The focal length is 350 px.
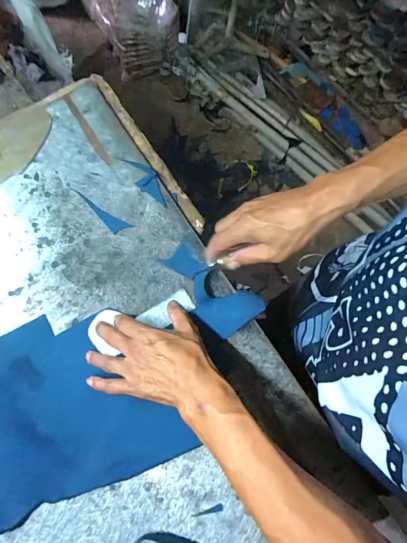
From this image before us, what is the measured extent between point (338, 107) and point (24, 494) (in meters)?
1.673

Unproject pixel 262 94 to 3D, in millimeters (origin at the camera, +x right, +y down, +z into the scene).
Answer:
(277, -830, 1623)

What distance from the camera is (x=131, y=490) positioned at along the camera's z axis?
39.6cm

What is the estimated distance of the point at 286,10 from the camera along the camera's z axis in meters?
1.440

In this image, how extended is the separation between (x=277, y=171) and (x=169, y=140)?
520 mm

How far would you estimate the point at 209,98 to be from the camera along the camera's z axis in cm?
165.7

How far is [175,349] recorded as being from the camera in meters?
0.364

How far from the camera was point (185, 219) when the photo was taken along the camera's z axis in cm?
48.9

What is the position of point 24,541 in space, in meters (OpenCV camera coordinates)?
(-0.197, 0.296, 0.380)

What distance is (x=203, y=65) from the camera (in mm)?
1651

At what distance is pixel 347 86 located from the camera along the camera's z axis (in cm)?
144.8

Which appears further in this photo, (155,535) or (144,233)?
(144,233)

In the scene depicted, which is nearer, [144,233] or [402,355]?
[402,355]

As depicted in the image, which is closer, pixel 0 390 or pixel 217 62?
pixel 0 390

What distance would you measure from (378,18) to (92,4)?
1.313 m

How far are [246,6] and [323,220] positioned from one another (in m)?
1.604

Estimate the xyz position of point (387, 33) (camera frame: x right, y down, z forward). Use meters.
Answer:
(0.657, -0.846, 1.233)

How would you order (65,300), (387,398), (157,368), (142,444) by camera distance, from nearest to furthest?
1. (387,398)
2. (157,368)
3. (142,444)
4. (65,300)

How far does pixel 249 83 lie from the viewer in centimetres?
163.7

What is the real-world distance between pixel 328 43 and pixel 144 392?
1.620 meters

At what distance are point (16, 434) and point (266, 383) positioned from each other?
29.6 cm

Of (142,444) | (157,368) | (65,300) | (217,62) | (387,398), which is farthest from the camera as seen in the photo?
(217,62)

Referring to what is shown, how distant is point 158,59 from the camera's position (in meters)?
1.629
